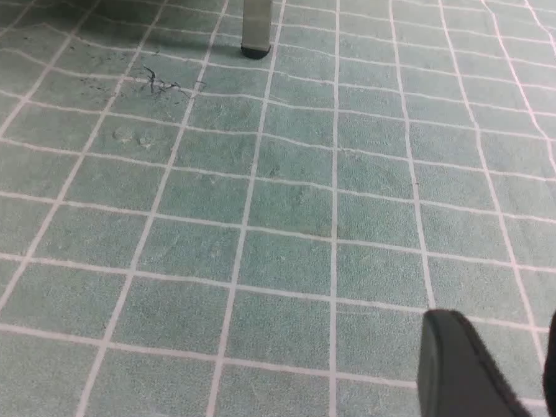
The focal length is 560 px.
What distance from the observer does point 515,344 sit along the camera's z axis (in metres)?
0.263

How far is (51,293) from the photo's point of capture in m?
0.254

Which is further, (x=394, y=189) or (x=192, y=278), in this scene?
(x=394, y=189)

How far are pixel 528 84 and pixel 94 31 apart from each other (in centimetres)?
33.7

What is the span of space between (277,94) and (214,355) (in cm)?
21.4

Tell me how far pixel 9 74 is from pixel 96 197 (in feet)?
0.428

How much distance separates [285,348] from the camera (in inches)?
9.73

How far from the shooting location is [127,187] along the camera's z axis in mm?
310

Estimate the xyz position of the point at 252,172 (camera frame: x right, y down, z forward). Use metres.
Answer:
(-0.015, -0.021, 0.332)

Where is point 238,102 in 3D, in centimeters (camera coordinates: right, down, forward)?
(-2.7, -7.1, 38.3)

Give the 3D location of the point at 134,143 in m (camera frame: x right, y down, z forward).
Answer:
(-0.086, -0.039, 0.338)

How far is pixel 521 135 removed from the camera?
1.289ft

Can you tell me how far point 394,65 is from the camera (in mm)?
447

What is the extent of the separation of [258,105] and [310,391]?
0.692 ft

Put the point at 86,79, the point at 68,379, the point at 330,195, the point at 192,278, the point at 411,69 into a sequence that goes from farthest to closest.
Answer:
the point at 411,69
the point at 86,79
the point at 330,195
the point at 192,278
the point at 68,379

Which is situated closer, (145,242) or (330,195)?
(145,242)

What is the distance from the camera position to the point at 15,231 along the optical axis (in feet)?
0.906

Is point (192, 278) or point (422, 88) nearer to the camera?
point (192, 278)

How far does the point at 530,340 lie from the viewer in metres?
0.265

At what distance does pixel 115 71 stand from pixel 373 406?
0.924ft

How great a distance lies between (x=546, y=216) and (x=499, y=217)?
3.0 cm

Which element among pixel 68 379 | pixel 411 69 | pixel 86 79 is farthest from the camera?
pixel 411 69

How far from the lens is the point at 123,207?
11.74 inches
